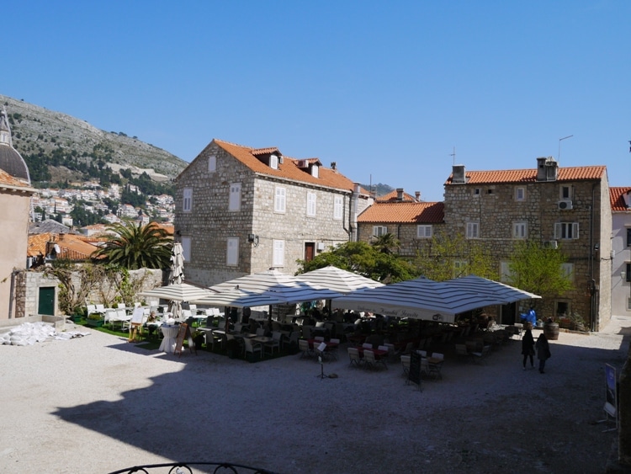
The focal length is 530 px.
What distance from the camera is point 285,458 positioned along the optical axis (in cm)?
866

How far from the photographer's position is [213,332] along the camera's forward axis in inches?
713

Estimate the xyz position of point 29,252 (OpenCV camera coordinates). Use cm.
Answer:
(-1762, 93, 3231)

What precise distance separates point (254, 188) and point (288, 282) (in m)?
11.9

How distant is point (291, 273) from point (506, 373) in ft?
62.1

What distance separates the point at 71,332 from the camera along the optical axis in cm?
2045

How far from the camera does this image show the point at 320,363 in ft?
47.7

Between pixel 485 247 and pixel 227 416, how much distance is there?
1024 inches

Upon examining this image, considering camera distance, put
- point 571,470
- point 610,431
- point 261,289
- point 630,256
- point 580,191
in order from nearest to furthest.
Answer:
point 571,470 → point 610,431 → point 261,289 → point 580,191 → point 630,256

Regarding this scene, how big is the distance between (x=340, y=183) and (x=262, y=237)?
913cm

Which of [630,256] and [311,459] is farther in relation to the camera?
[630,256]

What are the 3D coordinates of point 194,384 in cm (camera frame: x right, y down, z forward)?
(-306, 374, 1333)

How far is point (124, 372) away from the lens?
47.3ft

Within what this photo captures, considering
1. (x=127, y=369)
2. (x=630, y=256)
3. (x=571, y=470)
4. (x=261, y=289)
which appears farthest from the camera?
(x=630, y=256)

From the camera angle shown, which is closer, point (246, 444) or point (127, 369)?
point (246, 444)

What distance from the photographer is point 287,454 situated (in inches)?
348

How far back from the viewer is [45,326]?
20.0m

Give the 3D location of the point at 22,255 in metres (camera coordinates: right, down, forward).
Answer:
(-13.88, 0.88, 24.86)

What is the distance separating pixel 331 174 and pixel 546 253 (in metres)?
15.7

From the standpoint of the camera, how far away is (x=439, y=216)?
35.4 m

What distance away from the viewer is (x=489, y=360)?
669 inches

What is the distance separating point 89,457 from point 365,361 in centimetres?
847
